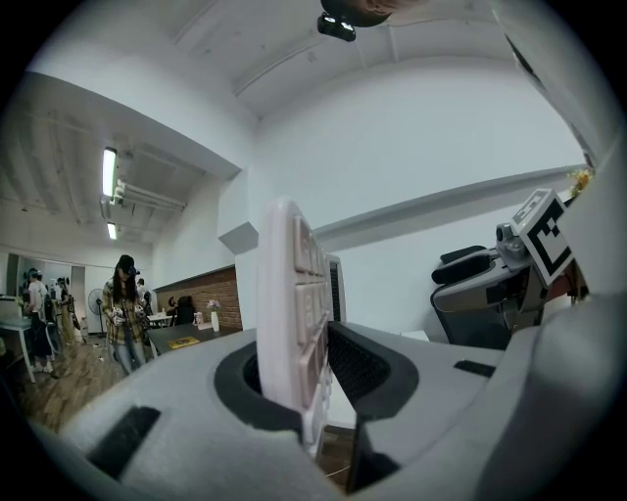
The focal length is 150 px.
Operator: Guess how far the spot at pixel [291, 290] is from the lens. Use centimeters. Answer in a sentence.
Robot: From where the picture was taken, the spot at pixel [291, 290] is about 6.2 centimeters away.
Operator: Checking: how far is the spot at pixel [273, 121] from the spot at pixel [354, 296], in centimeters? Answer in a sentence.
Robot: A straight line from the spot at pixel [273, 121] to the spot at pixel [354, 296] would be 190.5 centimeters long.
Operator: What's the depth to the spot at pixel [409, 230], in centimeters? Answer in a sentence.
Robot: In this image, the depth of the spot at pixel [409, 230] is roughly 81.2 centimeters.
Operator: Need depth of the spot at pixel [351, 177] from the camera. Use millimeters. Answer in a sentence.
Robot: The spot at pixel [351, 177] has a depth from the camera of 848 millimeters.
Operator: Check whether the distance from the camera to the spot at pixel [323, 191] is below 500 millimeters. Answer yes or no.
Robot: No
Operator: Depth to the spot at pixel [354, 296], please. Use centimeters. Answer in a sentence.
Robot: In camera coordinates, the spot at pixel [354, 296] has a depth of 91.9 centimeters.
